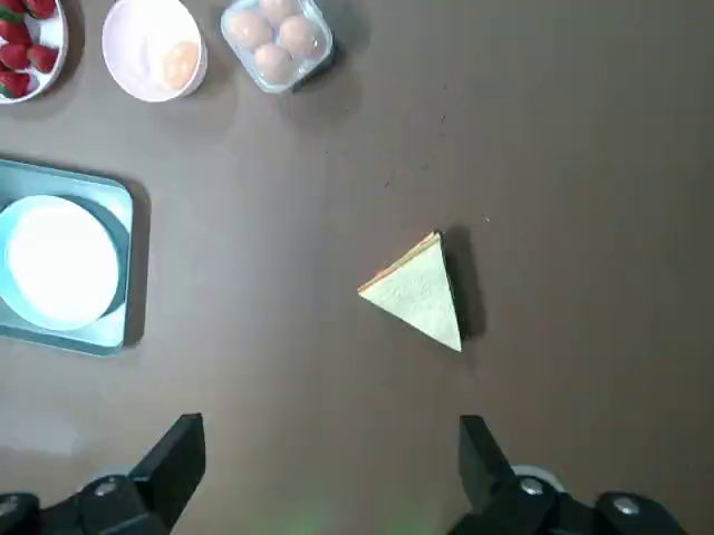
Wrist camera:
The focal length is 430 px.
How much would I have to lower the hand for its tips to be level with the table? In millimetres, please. 413 mm
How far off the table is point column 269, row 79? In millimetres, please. 45 mm
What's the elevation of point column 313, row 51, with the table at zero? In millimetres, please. 46 mm
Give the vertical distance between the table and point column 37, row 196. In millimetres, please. 30 mm
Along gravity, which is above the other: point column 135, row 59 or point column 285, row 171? point column 135, row 59
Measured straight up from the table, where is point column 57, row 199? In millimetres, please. 33 mm
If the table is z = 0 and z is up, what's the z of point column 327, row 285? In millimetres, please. 0 mm
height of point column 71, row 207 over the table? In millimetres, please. 27 mm
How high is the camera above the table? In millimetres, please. 553 mm
